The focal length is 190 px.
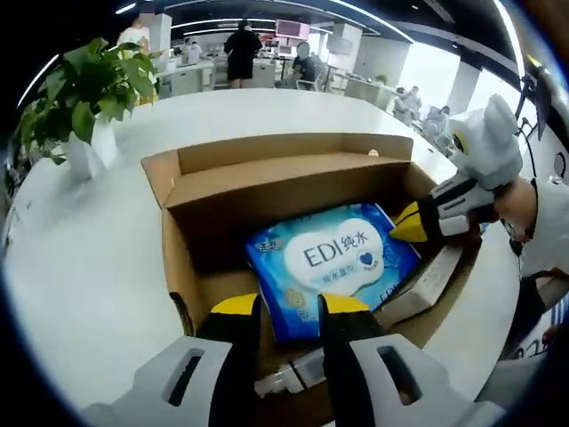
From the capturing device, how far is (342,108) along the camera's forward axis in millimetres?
664

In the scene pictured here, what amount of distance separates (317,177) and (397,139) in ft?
0.591

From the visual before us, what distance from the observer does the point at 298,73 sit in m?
2.030

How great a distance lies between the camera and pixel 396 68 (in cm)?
333.6

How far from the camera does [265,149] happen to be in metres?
0.278

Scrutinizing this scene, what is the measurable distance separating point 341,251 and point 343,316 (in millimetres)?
93

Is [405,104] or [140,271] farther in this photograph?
[405,104]

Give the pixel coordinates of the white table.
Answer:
(80,267)

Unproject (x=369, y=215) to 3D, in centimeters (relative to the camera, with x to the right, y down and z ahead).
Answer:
(9.3, 0.5, 21.1)

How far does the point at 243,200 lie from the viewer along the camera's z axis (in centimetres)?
14.0

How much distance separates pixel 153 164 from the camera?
108mm

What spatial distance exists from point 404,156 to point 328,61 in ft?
11.616

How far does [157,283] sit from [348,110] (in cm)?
78.3

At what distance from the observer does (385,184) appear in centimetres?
22.2

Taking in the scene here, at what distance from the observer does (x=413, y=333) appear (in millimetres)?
102

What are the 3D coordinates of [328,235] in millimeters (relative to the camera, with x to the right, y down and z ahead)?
(36, 23, 180)

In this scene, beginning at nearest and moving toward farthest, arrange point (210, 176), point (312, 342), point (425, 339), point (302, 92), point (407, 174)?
point (425, 339) → point (312, 342) → point (210, 176) → point (407, 174) → point (302, 92)
